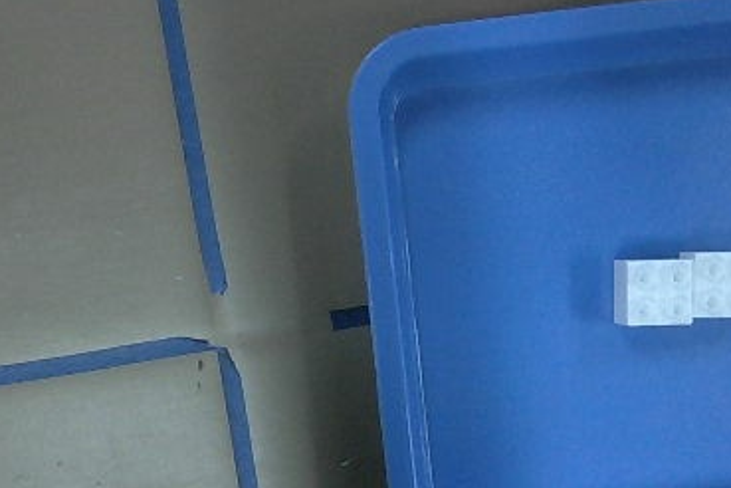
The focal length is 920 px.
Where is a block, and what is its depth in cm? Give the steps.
Location: (650, 288)
Edge pixels: (615, 292), (692, 292)
Size in the image = 692 - 615 = 77 px
Real size ~ 3.6 cm
Distance = focal length * real size / size in the image = 920 * 3.6 / 77 = 43.0 cm
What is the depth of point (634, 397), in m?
0.473
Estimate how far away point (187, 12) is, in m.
0.467
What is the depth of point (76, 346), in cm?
47.9
